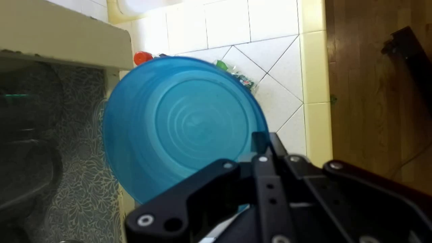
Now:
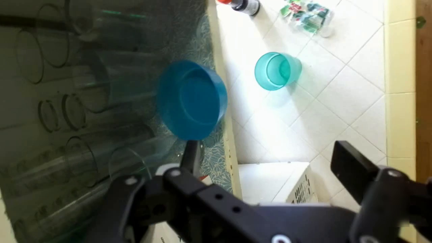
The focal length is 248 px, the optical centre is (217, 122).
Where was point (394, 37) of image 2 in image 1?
[312, 116]
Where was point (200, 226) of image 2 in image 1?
on the gripper
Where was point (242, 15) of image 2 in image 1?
hidden
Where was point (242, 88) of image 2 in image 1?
hidden
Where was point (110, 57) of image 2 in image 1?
out of view
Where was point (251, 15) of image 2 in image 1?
hidden
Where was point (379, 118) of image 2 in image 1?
hidden
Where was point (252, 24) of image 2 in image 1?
hidden
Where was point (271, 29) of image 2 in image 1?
hidden
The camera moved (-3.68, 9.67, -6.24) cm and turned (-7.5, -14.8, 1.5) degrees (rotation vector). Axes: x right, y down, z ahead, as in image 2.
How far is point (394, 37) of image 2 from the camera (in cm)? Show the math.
Same point in image 1: (312, 116)
Lens distortion: small
Without the rotation = (312, 116) rotated by (7.5, 14.8, -1.5) degrees = (397, 76)
Disparity in y = 76 − 37 = 39 px
Pixels from centre = 76 − 122 = -46 px
Depth = (focal length × move down − pixels from centre × move ahead) / disparity = (248 × 9.67 − (-46) × (-6.24)) / 39 = (2398.16 − 287.04) / 39 = 2111.12 / 39 = 54.1 cm
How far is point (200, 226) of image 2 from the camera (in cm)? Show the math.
Same point in image 1: it moves with the camera, so can't triangulate
Depth ≈ 9.8 cm
